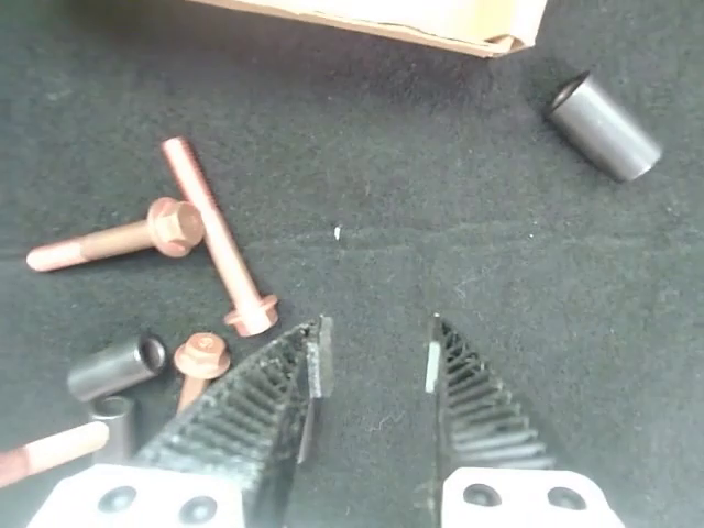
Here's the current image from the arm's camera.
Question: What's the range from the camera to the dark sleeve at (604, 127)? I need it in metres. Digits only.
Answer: 0.162

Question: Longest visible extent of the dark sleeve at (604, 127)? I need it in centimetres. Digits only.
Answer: 3.9

